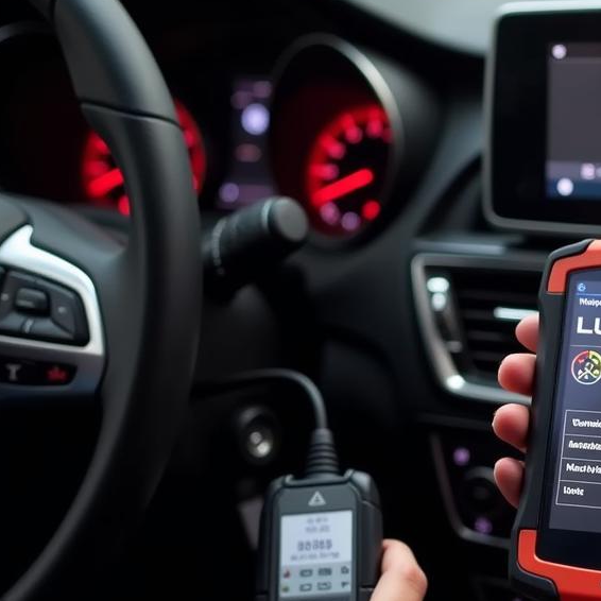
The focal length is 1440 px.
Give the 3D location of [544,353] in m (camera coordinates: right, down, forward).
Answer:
(0.20, 0.04, 1.20)

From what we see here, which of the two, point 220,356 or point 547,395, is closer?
point 547,395

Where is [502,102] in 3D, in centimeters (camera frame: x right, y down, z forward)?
(21, -21, 150)

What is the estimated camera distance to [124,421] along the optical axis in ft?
3.86

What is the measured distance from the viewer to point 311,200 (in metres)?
1.77

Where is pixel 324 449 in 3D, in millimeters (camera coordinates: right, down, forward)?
(22, 140, 1343)

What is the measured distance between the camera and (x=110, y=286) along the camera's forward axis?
128cm

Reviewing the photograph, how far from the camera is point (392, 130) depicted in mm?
1621

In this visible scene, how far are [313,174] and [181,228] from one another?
59 cm

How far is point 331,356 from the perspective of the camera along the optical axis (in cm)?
168

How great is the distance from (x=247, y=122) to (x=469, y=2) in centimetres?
34

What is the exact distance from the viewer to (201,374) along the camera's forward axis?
1.43 m

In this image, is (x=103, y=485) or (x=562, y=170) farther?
(x=562, y=170)

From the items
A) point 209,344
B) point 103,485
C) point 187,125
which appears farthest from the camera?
point 187,125

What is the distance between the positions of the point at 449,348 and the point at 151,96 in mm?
493

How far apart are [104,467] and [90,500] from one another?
3 cm

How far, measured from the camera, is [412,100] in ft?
5.39

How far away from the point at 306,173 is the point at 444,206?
0.75ft

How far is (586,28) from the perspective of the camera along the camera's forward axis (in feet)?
4.76

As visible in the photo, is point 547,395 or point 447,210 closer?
point 547,395

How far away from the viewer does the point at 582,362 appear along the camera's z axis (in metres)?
1.19

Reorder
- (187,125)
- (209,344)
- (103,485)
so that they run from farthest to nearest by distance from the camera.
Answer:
(187,125) → (209,344) → (103,485)

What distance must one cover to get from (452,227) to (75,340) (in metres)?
0.53
